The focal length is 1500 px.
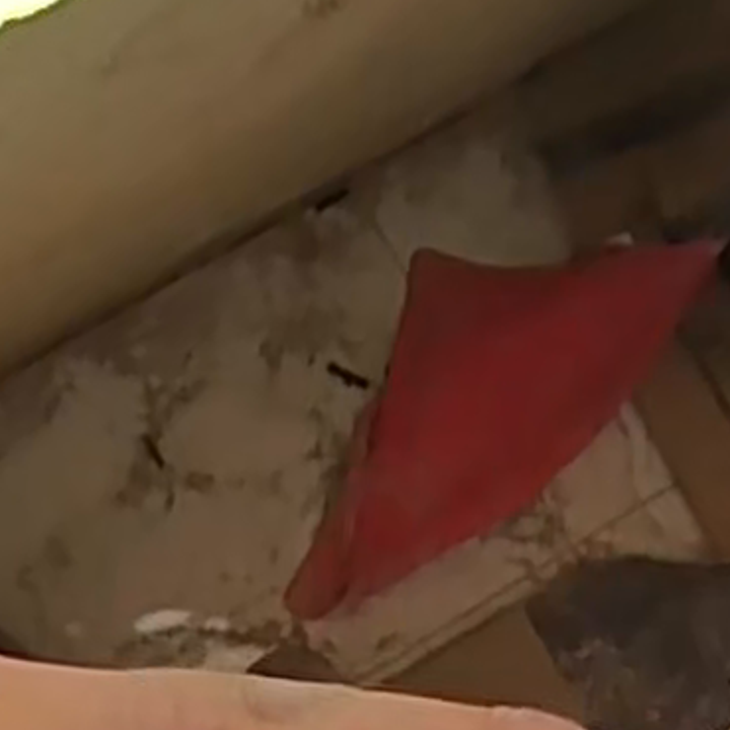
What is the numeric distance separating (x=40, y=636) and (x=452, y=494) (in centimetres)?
38.4

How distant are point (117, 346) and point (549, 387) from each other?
0.39m

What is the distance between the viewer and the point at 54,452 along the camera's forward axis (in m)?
1.34

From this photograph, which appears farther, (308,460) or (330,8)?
(308,460)

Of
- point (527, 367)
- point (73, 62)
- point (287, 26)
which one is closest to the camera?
point (73, 62)

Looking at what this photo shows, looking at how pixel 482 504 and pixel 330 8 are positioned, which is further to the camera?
pixel 482 504

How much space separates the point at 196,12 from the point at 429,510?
67.3 centimetres

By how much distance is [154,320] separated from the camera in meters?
1.37

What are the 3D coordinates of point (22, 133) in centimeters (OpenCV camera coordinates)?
(-17.3, -11.7, 75.5)

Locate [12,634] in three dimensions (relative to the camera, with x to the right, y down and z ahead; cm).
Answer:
(-30.6, 23.4, 130.0)

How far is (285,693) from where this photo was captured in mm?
198

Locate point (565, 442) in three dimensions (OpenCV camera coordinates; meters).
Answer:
(0.180, 0.070, 1.361)

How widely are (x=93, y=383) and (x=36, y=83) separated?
0.67 meters

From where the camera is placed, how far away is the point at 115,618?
1334 millimetres

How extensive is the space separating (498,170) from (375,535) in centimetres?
36.4

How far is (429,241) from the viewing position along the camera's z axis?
1409mm

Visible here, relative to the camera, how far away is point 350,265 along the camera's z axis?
1383 mm

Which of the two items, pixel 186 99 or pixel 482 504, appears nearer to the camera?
pixel 186 99

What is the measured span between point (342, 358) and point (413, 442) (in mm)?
120

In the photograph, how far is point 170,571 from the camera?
1.35 metres

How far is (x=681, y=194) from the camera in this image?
1411 mm

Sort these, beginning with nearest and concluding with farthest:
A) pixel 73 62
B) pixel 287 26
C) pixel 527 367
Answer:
pixel 73 62 → pixel 287 26 → pixel 527 367

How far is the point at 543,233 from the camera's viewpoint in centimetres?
141.4
